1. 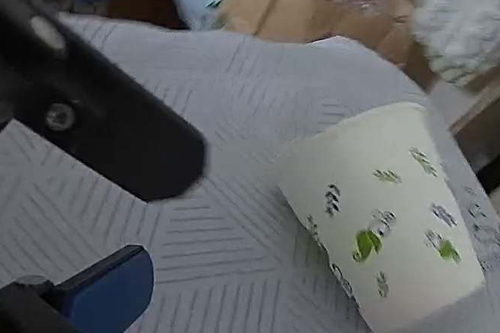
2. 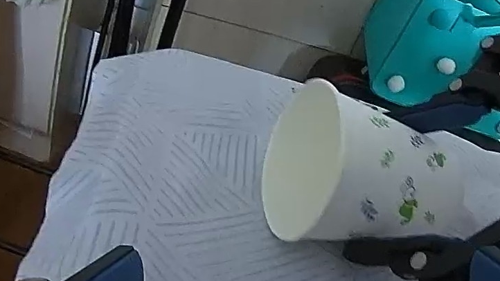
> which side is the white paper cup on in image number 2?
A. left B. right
B
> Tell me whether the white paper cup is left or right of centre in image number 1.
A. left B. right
B
